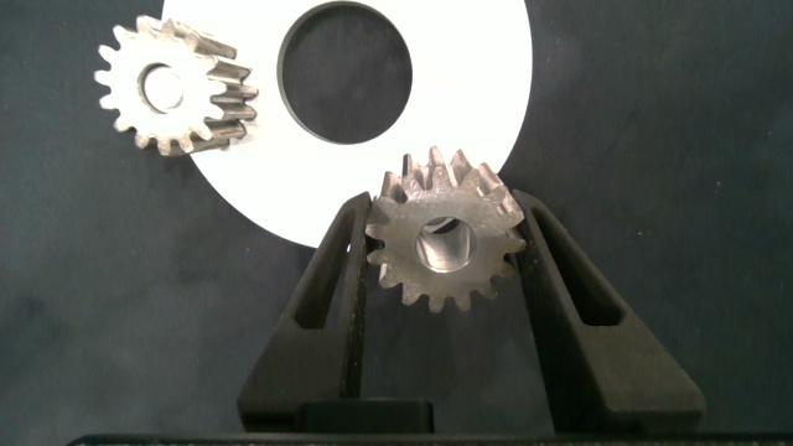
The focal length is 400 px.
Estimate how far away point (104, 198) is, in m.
0.17
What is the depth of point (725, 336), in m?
0.18
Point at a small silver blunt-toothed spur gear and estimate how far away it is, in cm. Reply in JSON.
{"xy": [447, 214], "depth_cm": 9.8}
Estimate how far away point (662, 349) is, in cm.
7.0
